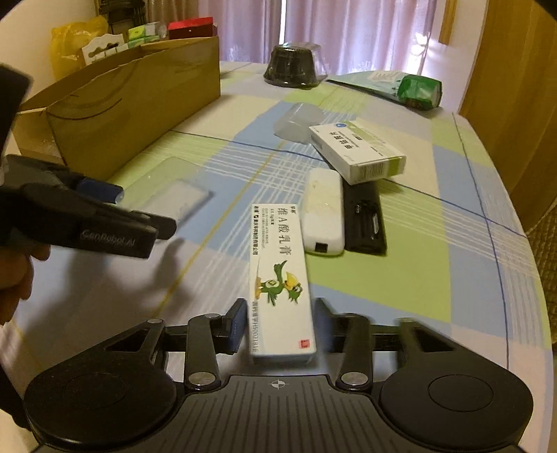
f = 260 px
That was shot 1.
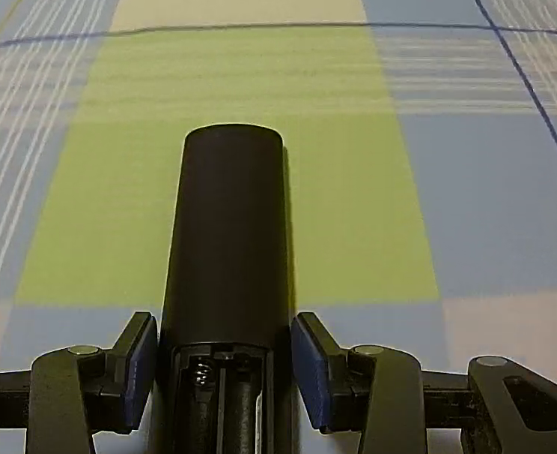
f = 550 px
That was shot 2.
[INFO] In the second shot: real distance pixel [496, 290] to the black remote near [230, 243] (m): 0.096
